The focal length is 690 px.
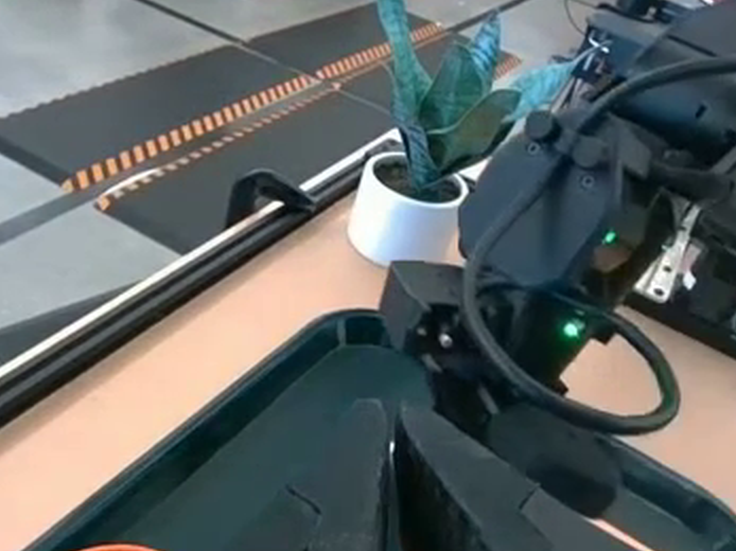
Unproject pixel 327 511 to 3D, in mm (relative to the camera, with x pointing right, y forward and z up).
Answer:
(-4, 67, -24)

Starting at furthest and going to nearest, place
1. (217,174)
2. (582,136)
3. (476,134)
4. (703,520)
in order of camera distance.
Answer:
(217,174), (476,134), (703,520), (582,136)

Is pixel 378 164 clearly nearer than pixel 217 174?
Yes

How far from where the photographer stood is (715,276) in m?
0.65

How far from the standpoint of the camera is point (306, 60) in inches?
137.19

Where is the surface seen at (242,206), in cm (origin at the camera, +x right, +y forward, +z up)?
(-12.5, 68.0, 6.8)

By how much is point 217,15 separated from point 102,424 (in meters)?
3.67

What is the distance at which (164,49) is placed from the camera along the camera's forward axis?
323.8 cm

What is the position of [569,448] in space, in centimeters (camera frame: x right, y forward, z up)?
(9.6, 33.0, -8.3)

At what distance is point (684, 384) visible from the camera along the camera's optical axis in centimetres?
61.4

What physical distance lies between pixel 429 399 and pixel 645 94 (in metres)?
0.28

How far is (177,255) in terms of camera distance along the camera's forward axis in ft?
6.74

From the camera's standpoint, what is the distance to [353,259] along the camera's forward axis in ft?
2.13

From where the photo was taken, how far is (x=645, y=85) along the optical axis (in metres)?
0.32

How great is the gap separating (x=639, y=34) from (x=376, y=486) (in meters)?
1.13

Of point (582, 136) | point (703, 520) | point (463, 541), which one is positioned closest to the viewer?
point (463, 541)

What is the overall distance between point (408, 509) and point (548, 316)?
0.27m

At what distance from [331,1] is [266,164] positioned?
2.16 m

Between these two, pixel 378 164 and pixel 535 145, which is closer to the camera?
pixel 535 145

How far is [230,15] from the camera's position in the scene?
3.76 m

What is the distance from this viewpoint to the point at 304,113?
9.870 ft

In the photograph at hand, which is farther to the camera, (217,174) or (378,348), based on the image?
(217,174)

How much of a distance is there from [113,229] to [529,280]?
200.9cm
